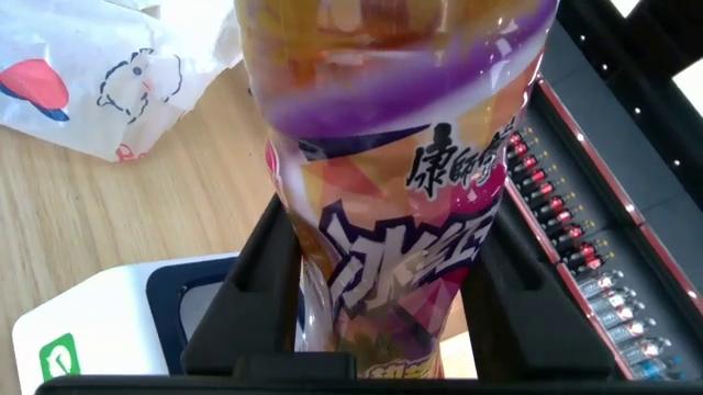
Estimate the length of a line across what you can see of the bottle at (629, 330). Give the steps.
Actual span ~ 18.2 cm
Opposite edges: (610, 337), (654, 322)
Apparent span = sqrt((654 - 610)**2 + (337 - 322)**2) = 46 px
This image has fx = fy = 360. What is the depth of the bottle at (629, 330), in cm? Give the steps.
Distance = focal length * actual span / apparent span = 360 * 18.2 / 46 = 142.4 cm
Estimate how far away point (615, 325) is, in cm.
147.4
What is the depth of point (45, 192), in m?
0.172
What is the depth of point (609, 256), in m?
1.533
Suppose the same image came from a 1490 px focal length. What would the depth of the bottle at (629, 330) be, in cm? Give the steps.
Distance = focal length * actual span / apparent span = 1490 * 18.2 / 46 = 589.5 cm
